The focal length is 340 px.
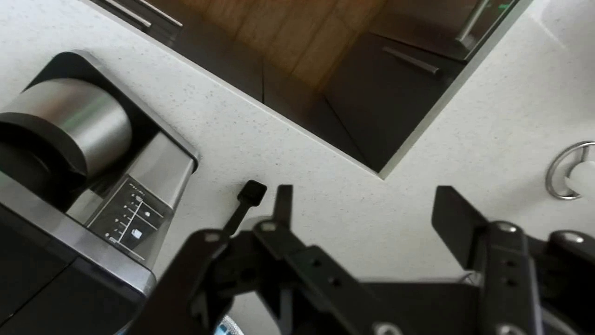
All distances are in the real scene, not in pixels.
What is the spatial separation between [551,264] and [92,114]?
1.707ft

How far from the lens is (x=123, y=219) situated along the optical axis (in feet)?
1.235

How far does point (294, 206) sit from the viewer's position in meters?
0.677

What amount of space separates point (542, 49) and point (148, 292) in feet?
2.317

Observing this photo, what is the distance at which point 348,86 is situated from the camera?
3.955 feet

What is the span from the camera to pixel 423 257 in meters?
0.779

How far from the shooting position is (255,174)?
0.638 metres

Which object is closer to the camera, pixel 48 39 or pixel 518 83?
pixel 48 39

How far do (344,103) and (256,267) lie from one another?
1.093 m

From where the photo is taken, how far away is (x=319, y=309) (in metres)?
0.081

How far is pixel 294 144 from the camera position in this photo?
0.621 m

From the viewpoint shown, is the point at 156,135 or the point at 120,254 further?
the point at 156,135

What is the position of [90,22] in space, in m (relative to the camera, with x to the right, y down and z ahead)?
(-0.308, -0.216, 0.502)

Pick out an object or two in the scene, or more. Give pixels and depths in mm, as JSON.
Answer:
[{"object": "black scoop", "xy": [251, 192], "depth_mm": 628}]

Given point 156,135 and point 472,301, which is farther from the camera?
point 156,135

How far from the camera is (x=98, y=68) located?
0.508 metres

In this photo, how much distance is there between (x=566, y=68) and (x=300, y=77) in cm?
100.6

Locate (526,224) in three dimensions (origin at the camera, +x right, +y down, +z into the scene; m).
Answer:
(0.511, 0.126, 0.770)
